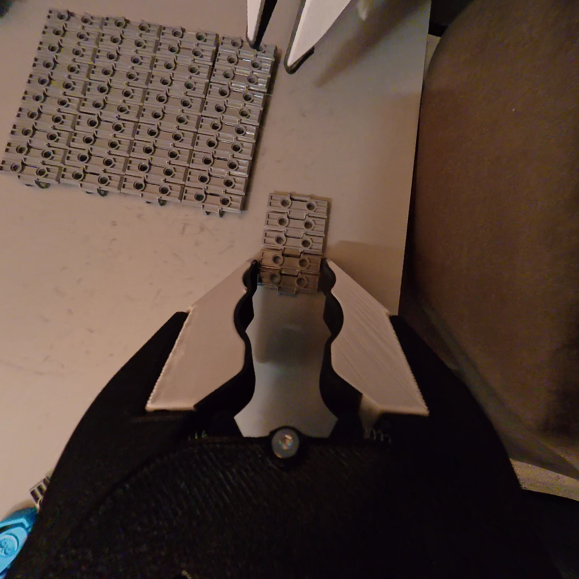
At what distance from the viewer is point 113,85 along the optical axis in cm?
15.9

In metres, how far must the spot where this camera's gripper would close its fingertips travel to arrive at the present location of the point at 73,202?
0.146

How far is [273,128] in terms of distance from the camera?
0.164m

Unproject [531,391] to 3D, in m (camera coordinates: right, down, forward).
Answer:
(0.122, 0.052, 0.123)

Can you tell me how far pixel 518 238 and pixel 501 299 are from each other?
0.033m

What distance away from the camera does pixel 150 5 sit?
172mm

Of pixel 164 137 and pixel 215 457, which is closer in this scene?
pixel 215 457

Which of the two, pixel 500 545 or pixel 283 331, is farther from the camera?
pixel 283 331

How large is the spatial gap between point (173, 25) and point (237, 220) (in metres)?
0.150

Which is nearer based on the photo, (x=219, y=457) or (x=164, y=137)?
(x=219, y=457)

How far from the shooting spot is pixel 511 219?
0.131 meters

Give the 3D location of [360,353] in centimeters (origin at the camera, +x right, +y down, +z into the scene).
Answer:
(2.3, 2.1, 7.8)

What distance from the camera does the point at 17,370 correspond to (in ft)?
0.476

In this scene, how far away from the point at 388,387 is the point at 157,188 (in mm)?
165

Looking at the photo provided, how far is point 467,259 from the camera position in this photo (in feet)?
0.462

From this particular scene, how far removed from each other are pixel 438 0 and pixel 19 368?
37.9 cm

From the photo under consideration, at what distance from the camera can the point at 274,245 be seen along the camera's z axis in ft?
0.497

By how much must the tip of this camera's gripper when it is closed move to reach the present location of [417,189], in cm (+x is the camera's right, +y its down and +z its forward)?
(8.5, -5.2, 0.8)

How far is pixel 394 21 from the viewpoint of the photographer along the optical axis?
0.174 meters

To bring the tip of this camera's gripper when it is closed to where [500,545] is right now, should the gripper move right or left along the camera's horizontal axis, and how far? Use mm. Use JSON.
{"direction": "right", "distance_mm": 34}

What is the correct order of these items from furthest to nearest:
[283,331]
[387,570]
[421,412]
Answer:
[283,331] > [421,412] > [387,570]

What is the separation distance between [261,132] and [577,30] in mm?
170

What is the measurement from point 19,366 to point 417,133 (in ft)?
0.967

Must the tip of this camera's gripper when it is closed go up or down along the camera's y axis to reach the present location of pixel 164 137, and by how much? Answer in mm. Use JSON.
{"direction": "up", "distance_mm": 83}

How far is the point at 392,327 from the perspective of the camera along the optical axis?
8.9 centimetres

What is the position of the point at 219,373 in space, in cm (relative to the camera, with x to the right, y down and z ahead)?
(-2.0, 2.5, 7.1)

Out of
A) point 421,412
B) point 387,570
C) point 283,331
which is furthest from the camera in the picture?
point 283,331
